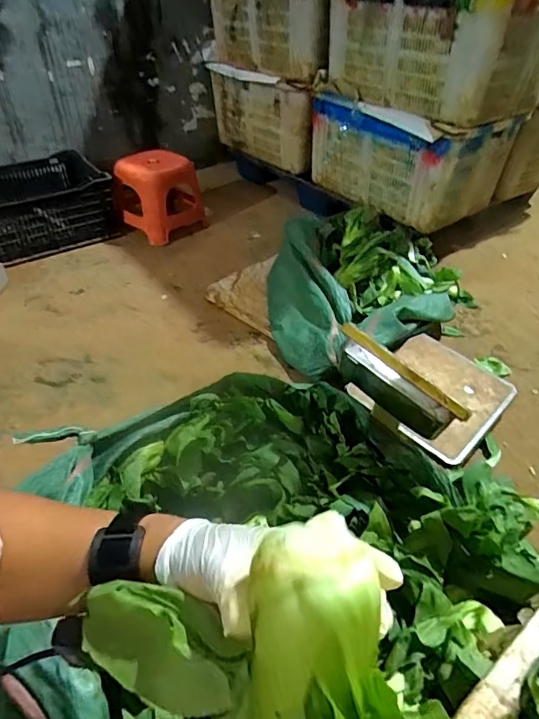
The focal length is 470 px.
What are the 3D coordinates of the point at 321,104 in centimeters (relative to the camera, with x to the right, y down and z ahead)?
(18.9, -92.0, 168.0)

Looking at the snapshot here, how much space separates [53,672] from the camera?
0.524m

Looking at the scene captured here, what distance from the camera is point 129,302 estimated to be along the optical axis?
1.481 m

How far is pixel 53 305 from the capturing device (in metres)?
1.444

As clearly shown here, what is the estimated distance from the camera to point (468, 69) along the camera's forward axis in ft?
4.037

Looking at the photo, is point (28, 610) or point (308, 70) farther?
point (308, 70)

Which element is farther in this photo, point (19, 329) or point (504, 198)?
point (504, 198)

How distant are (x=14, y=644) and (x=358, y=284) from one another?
4.119 ft

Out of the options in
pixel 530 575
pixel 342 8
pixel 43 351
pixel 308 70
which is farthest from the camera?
pixel 308 70

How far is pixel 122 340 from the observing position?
1355 millimetres

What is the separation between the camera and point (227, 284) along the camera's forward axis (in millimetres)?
1591

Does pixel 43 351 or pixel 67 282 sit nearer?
pixel 43 351

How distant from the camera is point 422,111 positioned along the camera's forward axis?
1405 mm

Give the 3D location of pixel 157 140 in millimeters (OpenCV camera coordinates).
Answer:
(-522, -1021, 2180)

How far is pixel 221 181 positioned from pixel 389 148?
1.071 meters

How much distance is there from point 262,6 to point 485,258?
1.224 metres

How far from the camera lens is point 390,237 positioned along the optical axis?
1.533 metres

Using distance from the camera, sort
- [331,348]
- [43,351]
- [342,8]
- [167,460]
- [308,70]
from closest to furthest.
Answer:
[167,460]
[331,348]
[43,351]
[342,8]
[308,70]

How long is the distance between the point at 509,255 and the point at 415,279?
534 mm

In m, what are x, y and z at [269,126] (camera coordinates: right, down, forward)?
(0.000, -0.973, 1.951)

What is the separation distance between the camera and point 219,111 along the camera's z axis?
224.9cm

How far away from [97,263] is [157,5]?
99.8cm

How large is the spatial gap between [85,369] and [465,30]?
4.403 ft
